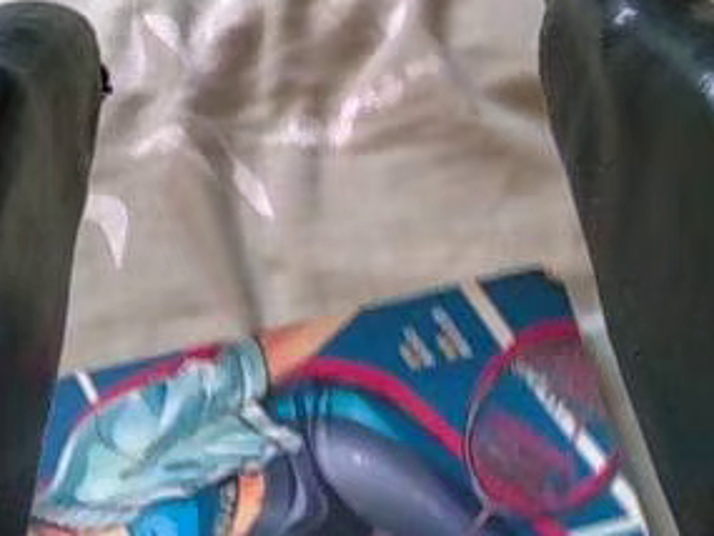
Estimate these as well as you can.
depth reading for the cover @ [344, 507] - 26.7 cm.
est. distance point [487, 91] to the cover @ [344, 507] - 14.7 cm.
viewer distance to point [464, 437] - 27.3 cm.
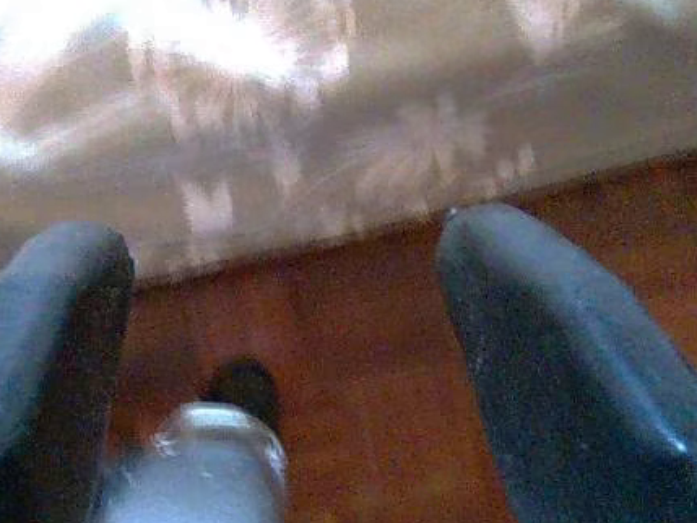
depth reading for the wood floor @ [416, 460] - 65.1 cm.
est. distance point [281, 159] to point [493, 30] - 10.9 cm.
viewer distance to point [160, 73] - 25.1 cm.
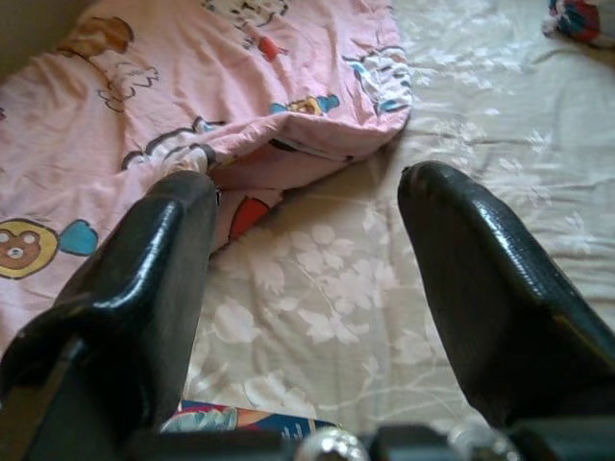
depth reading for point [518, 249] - 6.1 cm.
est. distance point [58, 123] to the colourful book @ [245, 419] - 49.8 cm.
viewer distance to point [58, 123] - 55.4 cm.
